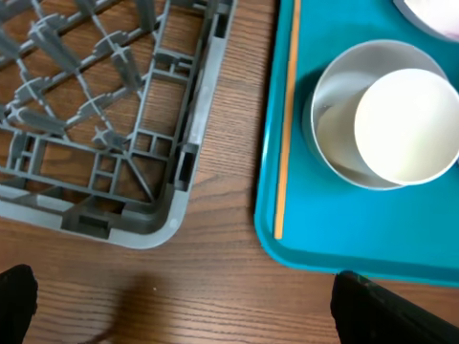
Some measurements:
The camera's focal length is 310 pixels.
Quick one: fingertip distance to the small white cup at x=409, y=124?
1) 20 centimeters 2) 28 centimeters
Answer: 1)
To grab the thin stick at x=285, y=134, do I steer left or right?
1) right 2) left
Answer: 1)
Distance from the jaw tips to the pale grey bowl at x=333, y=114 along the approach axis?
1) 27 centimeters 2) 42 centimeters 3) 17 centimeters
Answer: 3)
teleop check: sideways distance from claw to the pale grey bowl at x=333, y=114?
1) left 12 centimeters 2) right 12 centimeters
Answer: 2)
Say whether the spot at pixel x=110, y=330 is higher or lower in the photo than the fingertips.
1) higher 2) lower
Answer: 2)
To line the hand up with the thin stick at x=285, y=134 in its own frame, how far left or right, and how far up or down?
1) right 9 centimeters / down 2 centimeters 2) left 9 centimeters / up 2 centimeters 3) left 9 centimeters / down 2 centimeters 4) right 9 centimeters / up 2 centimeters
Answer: 1)
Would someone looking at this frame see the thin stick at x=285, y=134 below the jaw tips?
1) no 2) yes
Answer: 1)
